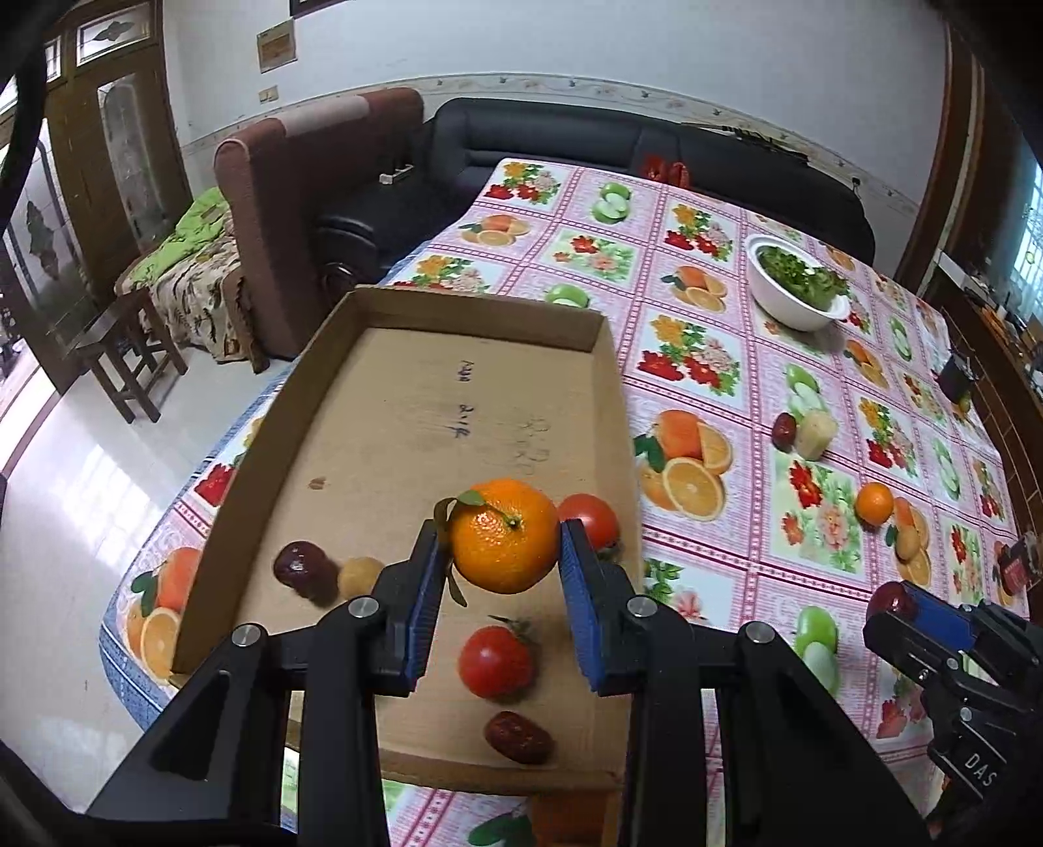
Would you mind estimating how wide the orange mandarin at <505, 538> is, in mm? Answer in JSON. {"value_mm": 31}
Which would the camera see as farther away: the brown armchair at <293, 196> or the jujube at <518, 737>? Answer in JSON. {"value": "brown armchair"}
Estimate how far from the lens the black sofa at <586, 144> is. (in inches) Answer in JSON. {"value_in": 46.2}
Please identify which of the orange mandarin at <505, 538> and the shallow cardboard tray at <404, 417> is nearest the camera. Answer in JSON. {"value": "orange mandarin"}
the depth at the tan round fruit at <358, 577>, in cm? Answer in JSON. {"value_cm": 16.8}
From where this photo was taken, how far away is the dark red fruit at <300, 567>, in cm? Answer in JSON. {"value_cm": 16.9}
